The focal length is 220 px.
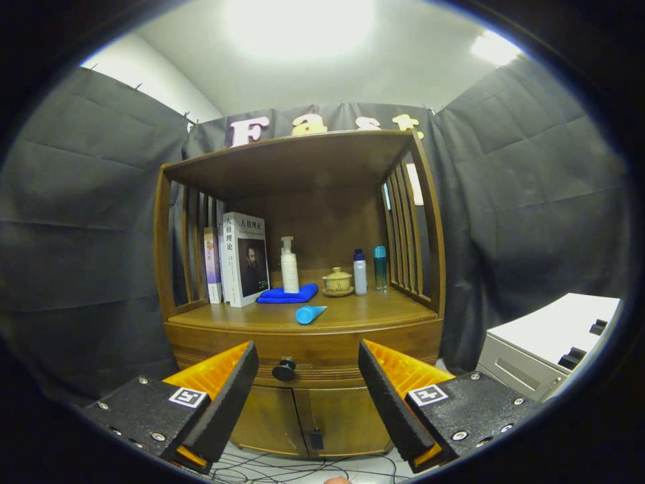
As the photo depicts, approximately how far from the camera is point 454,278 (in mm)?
1084

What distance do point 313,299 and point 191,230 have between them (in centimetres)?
37.6

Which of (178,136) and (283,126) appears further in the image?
(283,126)

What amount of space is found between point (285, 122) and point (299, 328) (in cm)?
166.1

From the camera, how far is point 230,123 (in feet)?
4.47

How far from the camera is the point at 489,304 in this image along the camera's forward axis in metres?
0.86

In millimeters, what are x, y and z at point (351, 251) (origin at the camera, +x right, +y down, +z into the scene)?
(90, 34, 672)

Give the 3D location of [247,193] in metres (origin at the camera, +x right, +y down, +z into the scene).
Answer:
(-0.230, -0.176, 0.641)

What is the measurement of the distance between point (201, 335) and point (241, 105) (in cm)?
279.7

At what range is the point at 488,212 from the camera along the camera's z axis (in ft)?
2.89

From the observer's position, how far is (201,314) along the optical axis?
0.41 metres

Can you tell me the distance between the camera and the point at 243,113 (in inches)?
55.19

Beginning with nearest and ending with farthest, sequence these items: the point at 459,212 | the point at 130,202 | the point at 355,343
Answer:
the point at 355,343 < the point at 130,202 < the point at 459,212

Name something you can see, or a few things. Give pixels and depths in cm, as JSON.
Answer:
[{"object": "drawer", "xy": [304, 349], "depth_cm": 30.1}, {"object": "blue tube", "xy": [309, 313], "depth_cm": 34.1}, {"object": "desk", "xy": [367, 309], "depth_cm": 40.9}]

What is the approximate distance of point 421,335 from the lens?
0.956 ft

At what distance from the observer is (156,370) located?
0.61 m

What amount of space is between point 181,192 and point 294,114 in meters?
1.10

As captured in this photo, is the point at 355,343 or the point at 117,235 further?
the point at 117,235
